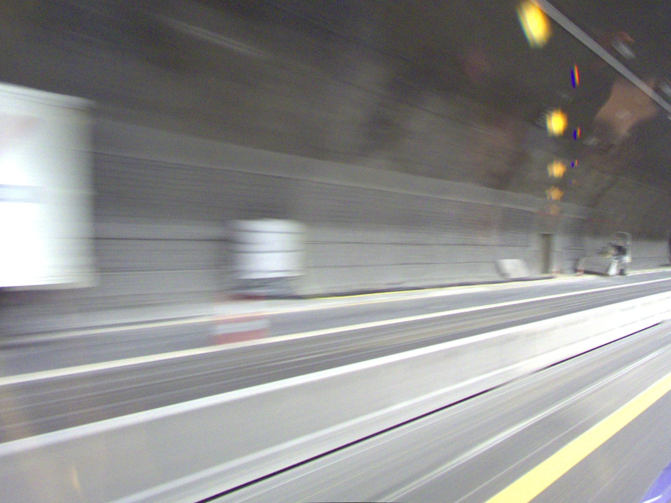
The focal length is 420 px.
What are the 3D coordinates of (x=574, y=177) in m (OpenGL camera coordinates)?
(11.67, 3.45, -19.72)

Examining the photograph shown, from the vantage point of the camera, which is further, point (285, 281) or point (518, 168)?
point (518, 168)

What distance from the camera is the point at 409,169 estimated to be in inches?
530

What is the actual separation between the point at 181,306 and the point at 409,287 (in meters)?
6.62

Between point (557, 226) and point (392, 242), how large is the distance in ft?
39.3

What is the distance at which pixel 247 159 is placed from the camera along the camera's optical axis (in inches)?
404

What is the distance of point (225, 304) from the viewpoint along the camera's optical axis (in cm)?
944

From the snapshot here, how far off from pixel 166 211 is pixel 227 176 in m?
1.61

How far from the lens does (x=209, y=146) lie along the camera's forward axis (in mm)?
9650

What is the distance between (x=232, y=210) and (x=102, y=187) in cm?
280

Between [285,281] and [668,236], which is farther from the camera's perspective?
[668,236]

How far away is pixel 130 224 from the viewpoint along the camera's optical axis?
359 inches

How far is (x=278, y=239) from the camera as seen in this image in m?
10.1

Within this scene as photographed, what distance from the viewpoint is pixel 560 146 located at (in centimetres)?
1703

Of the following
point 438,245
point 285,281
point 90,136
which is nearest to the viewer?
point 90,136

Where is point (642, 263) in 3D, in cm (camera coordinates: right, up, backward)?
(2240, -86, -2924)

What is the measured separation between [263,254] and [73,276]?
3.77 metres

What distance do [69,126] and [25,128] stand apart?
345cm

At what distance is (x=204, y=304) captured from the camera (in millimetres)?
9352

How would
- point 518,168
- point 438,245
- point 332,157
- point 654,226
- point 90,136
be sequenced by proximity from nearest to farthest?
point 90,136 < point 332,157 < point 438,245 < point 518,168 < point 654,226

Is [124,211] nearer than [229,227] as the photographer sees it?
Yes

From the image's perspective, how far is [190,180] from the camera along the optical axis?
32.0 ft

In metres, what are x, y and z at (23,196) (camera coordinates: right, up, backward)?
(-3.66, 0.62, -5.07)
